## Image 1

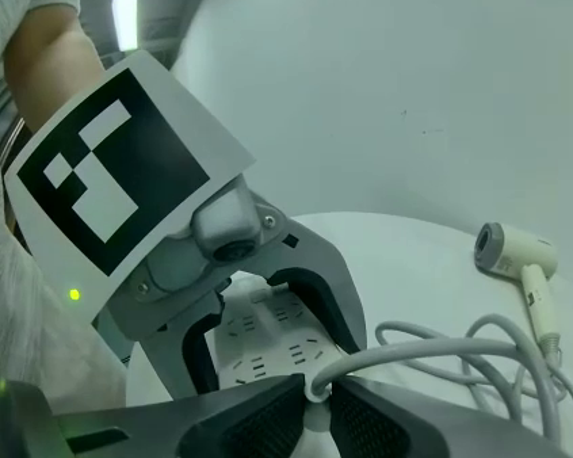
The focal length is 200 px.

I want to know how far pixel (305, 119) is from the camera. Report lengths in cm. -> 67.8 cm
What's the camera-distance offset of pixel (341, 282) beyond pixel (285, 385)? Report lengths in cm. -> 6.5 cm
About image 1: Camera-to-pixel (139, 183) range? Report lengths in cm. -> 7.9 cm
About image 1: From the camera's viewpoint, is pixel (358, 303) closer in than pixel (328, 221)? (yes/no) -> yes
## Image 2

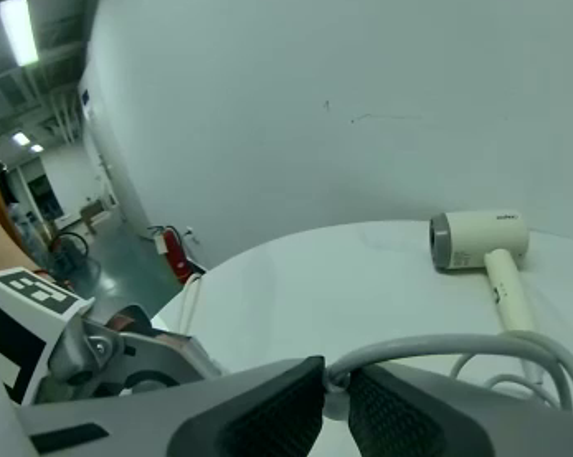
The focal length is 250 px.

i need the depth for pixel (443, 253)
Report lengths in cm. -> 25.4 cm
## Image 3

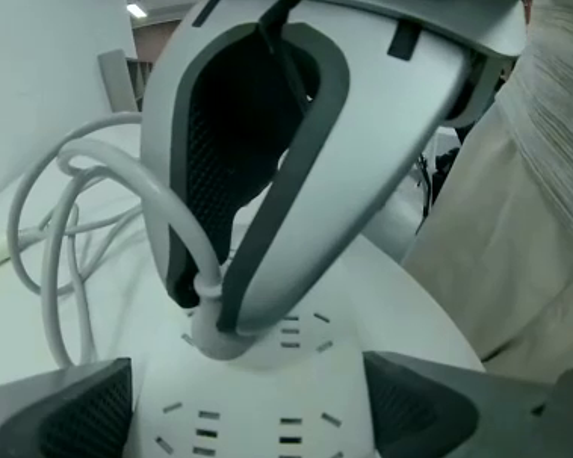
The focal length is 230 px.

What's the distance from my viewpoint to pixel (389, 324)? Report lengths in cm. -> 12.5 cm
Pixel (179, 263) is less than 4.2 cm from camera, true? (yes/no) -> no
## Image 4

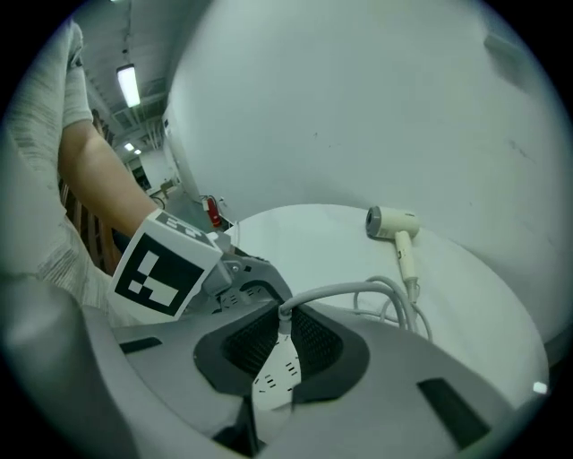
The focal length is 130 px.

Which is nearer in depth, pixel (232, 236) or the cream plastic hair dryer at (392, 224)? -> the cream plastic hair dryer at (392, 224)
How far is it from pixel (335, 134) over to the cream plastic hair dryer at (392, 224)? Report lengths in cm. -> 31.5 cm
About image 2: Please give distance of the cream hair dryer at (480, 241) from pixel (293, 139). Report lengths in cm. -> 44.5 cm
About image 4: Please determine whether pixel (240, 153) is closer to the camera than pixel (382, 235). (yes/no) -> no
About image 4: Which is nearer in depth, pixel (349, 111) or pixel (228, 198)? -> pixel (349, 111)
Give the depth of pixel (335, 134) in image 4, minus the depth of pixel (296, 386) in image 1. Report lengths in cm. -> 28.7 cm
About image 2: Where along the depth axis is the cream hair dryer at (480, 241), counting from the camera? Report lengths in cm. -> 22.8 cm
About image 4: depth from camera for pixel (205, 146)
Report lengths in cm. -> 100.6 cm
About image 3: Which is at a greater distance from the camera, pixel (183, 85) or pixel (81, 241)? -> pixel (81, 241)
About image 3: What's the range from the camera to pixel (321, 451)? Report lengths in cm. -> 4.0 cm
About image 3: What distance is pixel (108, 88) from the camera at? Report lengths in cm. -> 81.3 cm
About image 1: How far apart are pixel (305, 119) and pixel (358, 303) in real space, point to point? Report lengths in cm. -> 69.2 cm
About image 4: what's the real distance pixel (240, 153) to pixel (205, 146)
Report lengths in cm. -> 62.0 cm
